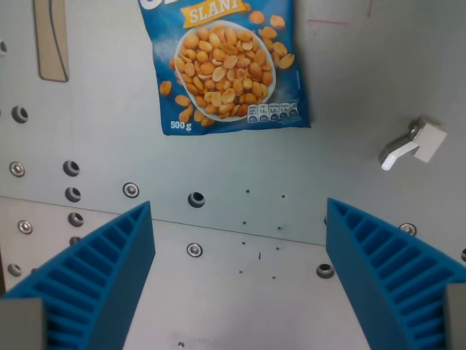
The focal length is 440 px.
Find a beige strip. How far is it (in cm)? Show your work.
Location: (51, 39)
Edges: (36, 42), (67, 39)
Size in pixels = √((67 - 36)² + (42 - 39)²) = 31 px
True size ≈ 3.8 cm
Depth = focal length × true size / size in pixels = 440 × 3.8 / 31 = 53.9 cm
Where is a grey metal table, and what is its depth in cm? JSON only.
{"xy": [342, 80], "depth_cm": 46.7}
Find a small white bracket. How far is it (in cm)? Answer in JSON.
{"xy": [413, 143], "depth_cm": 45.8}
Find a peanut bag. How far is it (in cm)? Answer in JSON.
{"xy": [226, 62], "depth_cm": 44.0}
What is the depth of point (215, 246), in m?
0.595
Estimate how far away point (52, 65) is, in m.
0.520
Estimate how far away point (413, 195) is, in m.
0.514
